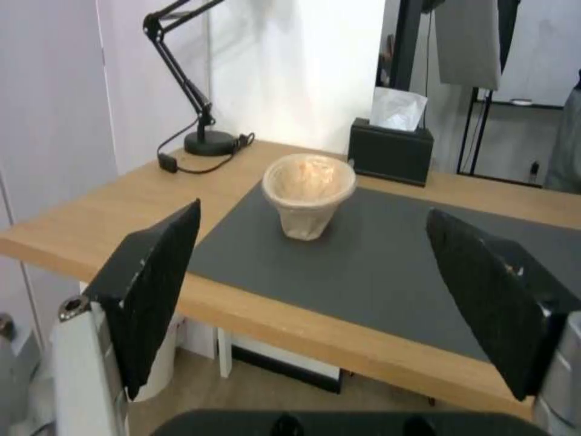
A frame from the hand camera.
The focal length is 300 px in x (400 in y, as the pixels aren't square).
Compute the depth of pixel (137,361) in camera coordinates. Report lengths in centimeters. It's about 8.4 centimeters away.
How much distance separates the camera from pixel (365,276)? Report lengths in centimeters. Depth: 41.5 centimeters.
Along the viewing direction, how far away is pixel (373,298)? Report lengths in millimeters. Depth: 379 millimeters.
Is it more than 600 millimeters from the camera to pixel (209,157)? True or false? true
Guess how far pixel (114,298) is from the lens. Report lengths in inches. 3.0 inches, roughly.
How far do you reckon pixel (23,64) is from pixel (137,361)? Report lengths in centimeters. Best guess: 105.0 centimeters.
